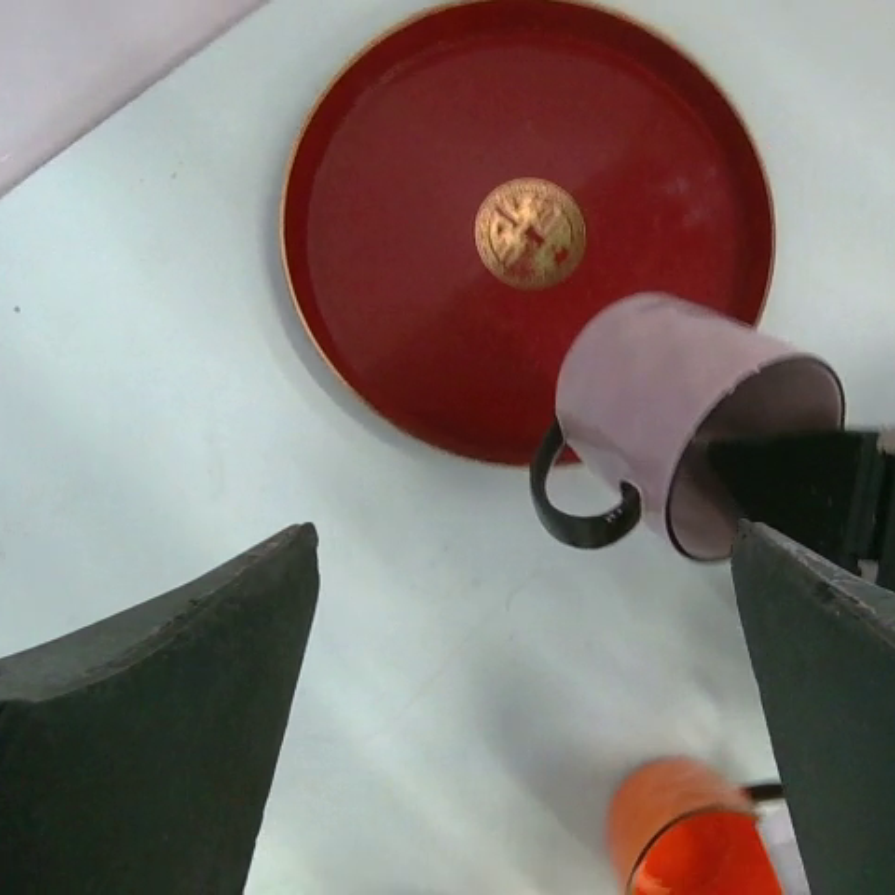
Prompt: Would shifting the gripper slightly leftward, as seen by the camera, bring it nearer to the lilac mug?
Response: No

Prompt: To get the lilac mug out of the picture by the shortest sideways route, do I slide it left or right?
Response: Right

